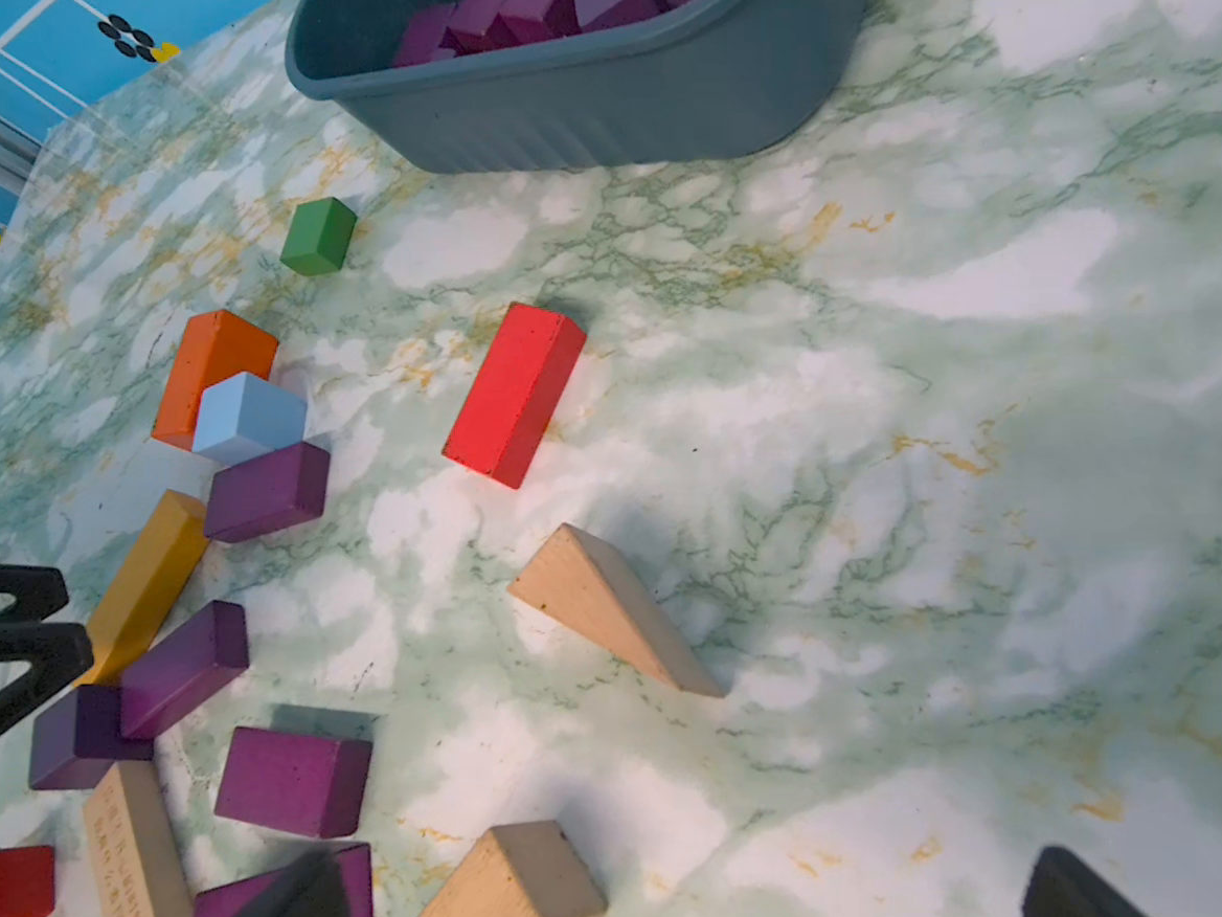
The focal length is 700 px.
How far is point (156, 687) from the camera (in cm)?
28.9
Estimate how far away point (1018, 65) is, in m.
0.217
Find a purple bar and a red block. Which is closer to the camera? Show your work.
Purple bar: at (198, 656), depth ≈ 28.1 cm
Red block: at (533, 356), depth ≈ 24.7 cm
Depths: 24.7 < 28.1
Closer to the camera: red block
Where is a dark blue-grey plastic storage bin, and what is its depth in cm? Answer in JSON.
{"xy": [706, 81], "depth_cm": 21.1}
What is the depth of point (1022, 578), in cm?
17.3
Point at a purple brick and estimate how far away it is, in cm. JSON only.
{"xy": [295, 779], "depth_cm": 23.5}
